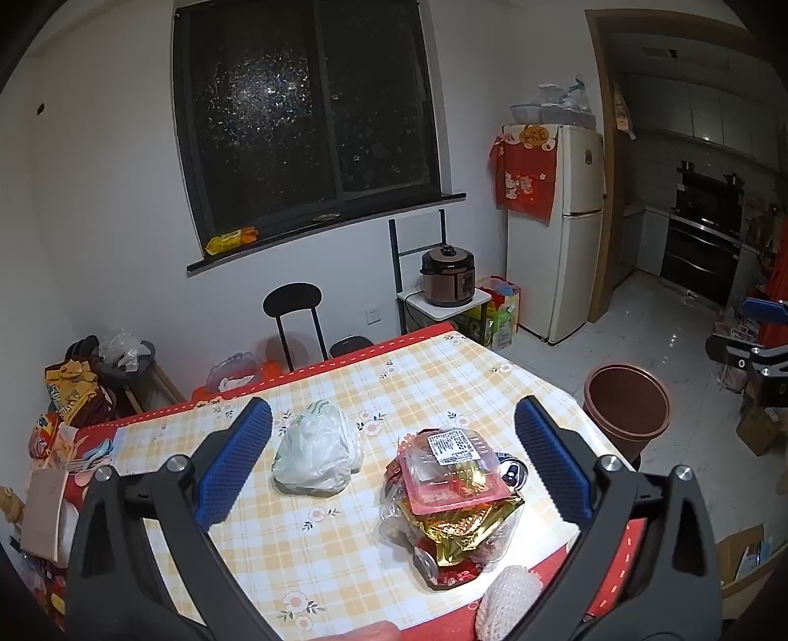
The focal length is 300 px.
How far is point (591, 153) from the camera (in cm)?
128.4
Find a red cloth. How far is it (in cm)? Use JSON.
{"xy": [524, 172], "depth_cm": 153.2}
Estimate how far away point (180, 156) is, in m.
0.964
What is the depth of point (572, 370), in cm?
160.8
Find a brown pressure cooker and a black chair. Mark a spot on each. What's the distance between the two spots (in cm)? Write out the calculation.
Brown pressure cooker: at (447, 275), depth ≈ 145.2 cm
Black chair: at (293, 299), depth ≈ 118.6 cm
Gap in the image plane ≈ 67.9 cm
Depth gap = 145.2 - 118.6 = 26.6 cm
Distance = √(gap in the image plane² + depth gap²) = √(67.9² + 26.6²) = 72.9 cm
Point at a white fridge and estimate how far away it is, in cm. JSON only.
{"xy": [556, 231], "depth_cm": 150.2}
